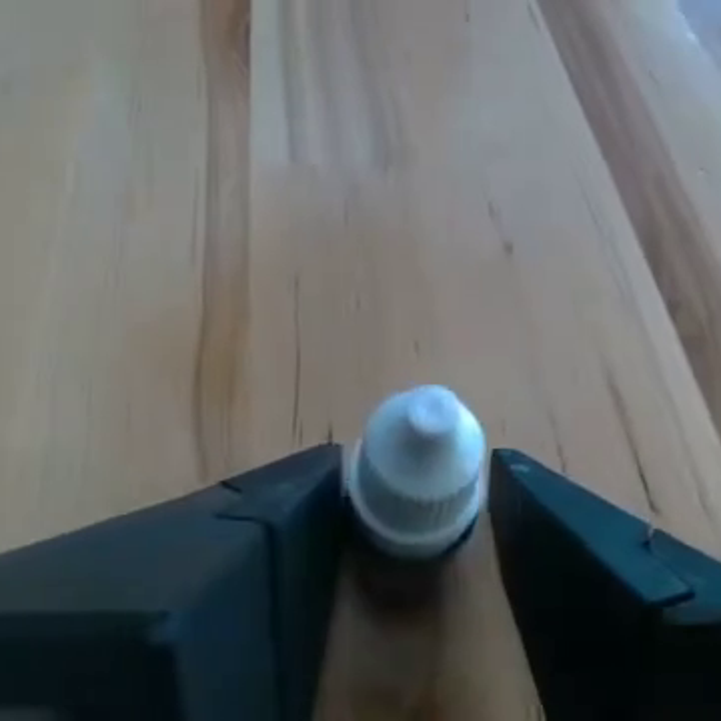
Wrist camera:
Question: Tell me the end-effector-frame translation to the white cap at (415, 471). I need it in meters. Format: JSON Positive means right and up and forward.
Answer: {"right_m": -0.005, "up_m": 0.020, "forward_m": -0.033}

